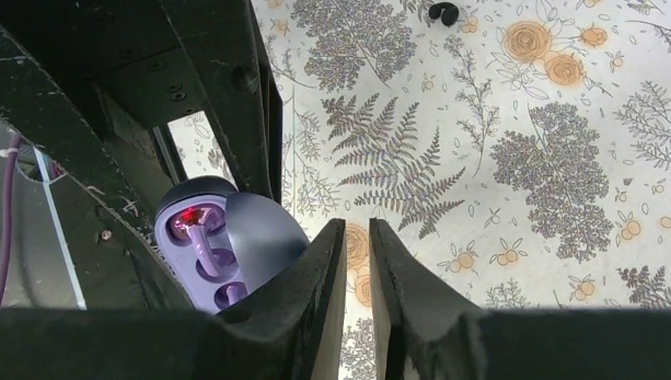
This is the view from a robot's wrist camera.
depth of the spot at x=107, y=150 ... 0.14 m
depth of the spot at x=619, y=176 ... 0.37 m
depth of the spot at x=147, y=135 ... 0.18 m
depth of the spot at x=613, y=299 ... 0.35 m
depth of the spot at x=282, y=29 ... 0.46 m
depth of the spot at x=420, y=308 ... 0.08 m
